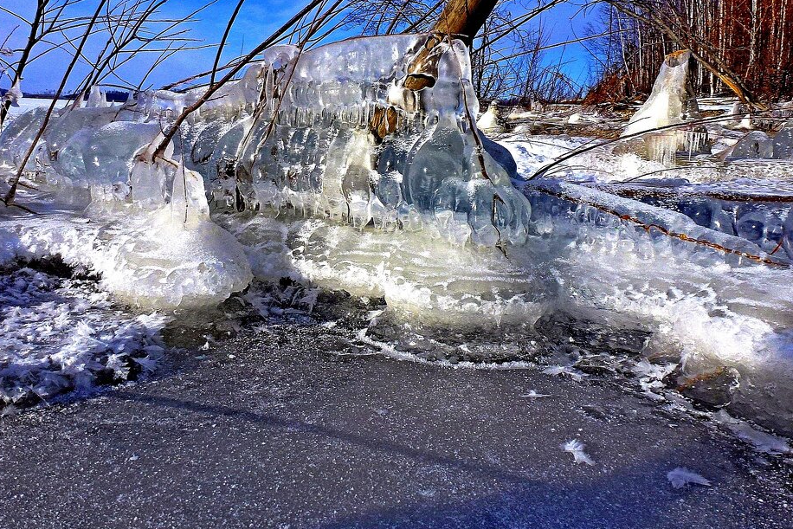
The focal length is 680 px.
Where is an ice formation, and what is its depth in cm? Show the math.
Position in the image: (667, 112)
Endpoints: (658, 161), (680, 52)
Apparent size = √((680 - 658)² + (161 - 52)²) = 111 px
True size ≈ 60.0 cm
Distance = focal length · true size / apparent size = 680 · 60.0 / 111 = 367.6 cm
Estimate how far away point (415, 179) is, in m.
1.927
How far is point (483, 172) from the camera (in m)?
1.862
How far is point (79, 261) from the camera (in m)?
1.943
